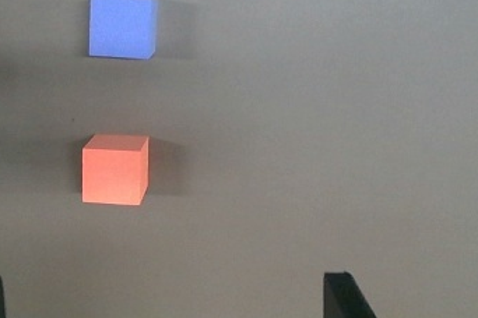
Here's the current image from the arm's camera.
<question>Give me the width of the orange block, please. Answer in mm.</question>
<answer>67 mm</answer>
